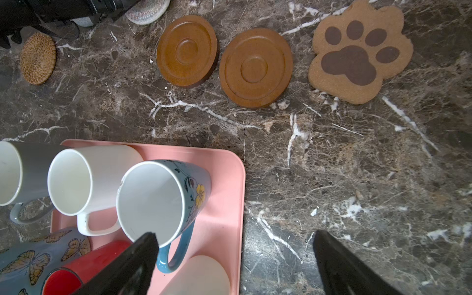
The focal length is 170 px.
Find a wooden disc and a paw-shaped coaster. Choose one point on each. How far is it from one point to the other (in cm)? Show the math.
Wooden disc: pixel (256, 66), depth ≈ 24.6 cm
Paw-shaped coaster: pixel (362, 49), depth ≈ 21.5 cm
Offset in the image plane ≈ 13.5 cm
Depth offset = 24.6 - 21.5 = 3.1 cm
Distance = √(offset in the image plane² + depth offset²) = √(13.5² + 3.1²) = 13.9 cm
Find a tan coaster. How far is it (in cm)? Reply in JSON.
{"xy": [43, 58], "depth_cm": 35.3}
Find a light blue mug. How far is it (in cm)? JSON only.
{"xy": [164, 191], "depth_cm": 23.0}
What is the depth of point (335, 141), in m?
0.224
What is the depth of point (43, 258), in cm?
25.0
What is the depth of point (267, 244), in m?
0.240
